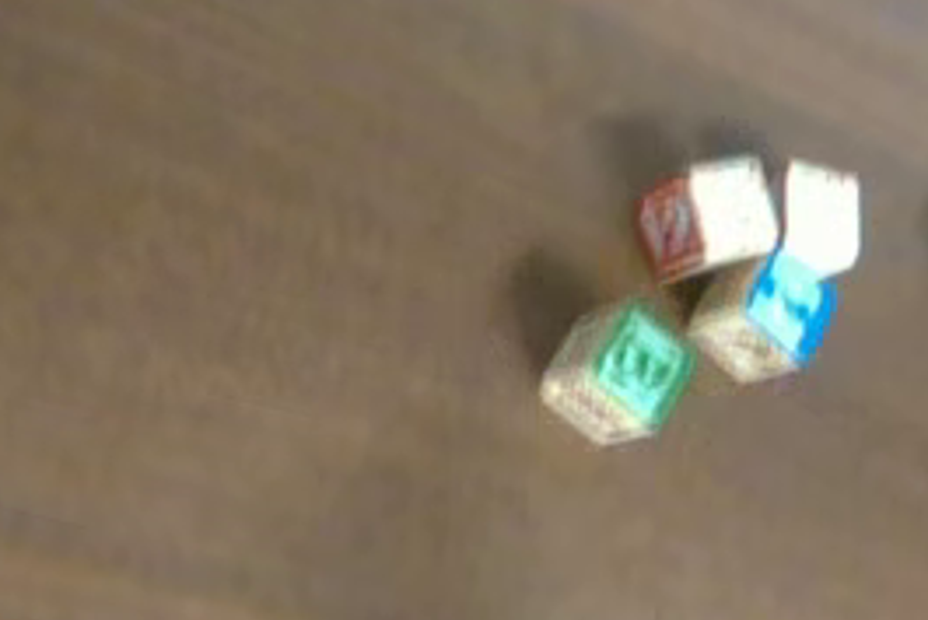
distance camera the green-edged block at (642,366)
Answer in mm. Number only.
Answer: 359
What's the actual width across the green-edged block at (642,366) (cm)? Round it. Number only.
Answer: 3
